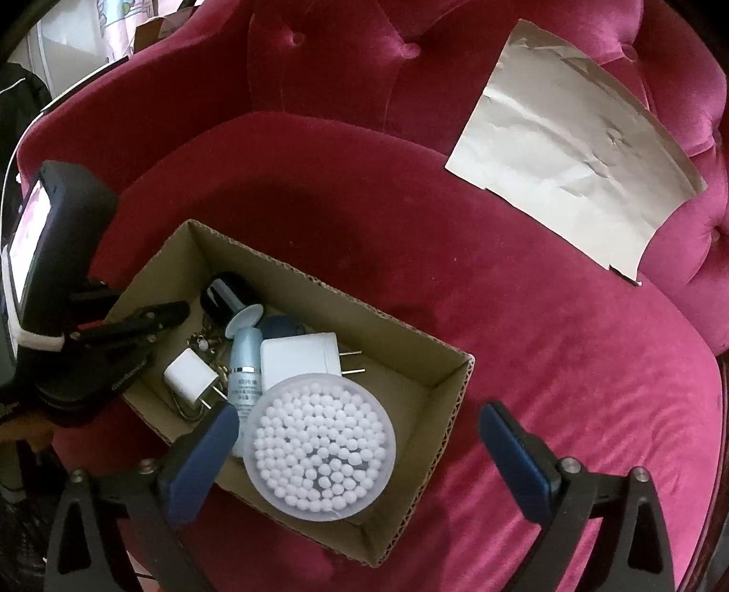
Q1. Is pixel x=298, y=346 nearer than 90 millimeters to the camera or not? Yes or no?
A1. no

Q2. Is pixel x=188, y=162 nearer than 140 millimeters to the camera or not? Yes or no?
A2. no

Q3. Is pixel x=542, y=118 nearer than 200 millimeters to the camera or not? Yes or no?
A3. no

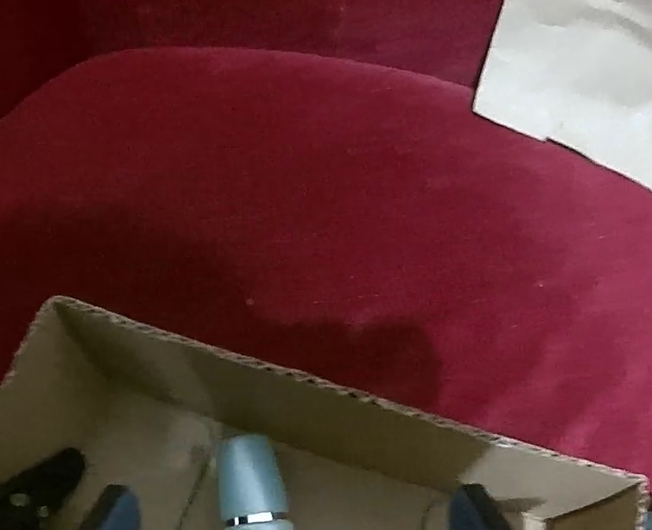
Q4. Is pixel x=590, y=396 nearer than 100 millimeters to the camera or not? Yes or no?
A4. no

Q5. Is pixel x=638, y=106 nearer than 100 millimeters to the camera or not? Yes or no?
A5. no

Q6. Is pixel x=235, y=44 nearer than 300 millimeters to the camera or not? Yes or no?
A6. no

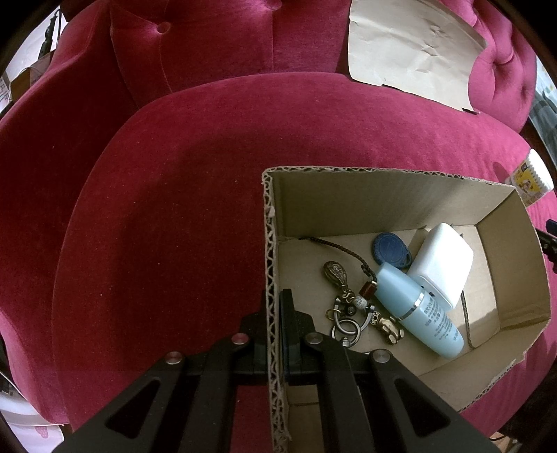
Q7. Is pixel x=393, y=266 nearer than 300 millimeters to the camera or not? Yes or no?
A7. yes

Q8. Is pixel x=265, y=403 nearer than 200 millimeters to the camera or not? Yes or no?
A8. yes

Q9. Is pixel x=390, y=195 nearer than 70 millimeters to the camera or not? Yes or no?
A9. no

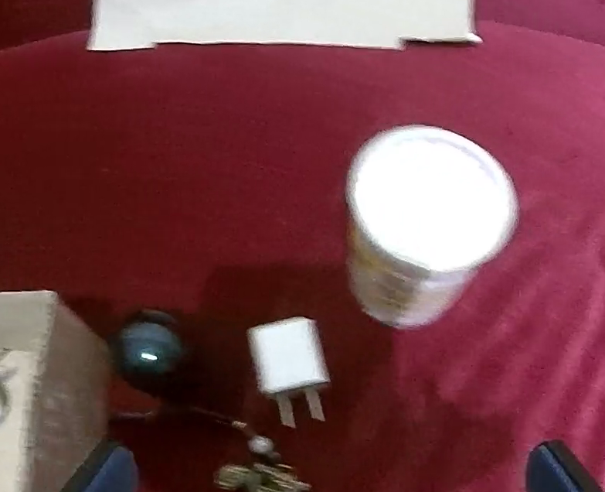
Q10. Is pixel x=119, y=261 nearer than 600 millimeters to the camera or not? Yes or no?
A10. yes

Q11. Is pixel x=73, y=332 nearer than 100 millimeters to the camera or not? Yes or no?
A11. no

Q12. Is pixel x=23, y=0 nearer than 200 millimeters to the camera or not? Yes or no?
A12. no

